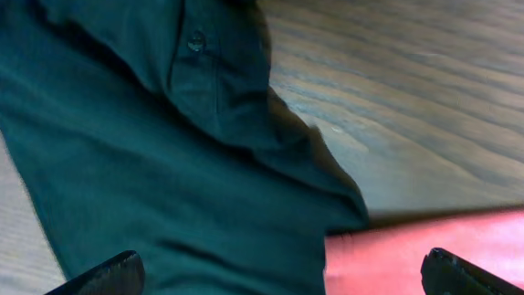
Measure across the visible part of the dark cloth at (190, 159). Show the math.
Real size: about 22.6 cm
Edge pixels: (13, 159), (316, 159)
Size in pixels = 316 - 13 = 303 px
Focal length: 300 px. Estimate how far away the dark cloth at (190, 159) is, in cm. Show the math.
Distance = focal length * real size / size in pixels = 300 * 22.6 / 303 = 22.4 cm
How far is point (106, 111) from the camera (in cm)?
18.6
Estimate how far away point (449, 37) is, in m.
0.180
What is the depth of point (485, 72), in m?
0.184
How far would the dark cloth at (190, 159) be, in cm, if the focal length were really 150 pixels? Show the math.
Distance = focal length * real size / size in pixels = 150 * 22.6 / 303 = 11.2 cm
